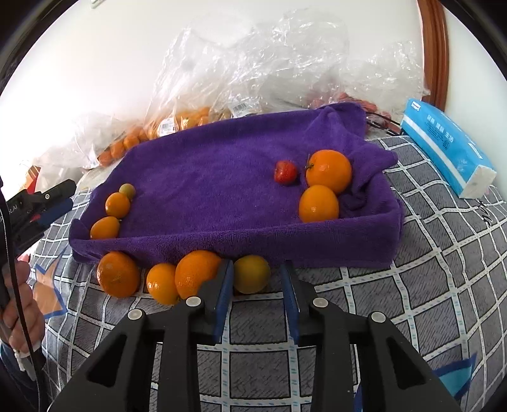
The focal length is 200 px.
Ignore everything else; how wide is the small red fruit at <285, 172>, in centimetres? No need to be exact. Approx. 2 cm
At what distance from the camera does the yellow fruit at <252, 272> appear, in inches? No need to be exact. Approx. 5 in
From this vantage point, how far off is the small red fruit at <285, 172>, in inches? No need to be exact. Approx. 7 in
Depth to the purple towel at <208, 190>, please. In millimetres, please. Approx. 204 mm
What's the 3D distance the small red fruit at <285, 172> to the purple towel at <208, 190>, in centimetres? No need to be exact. Approx. 8 cm
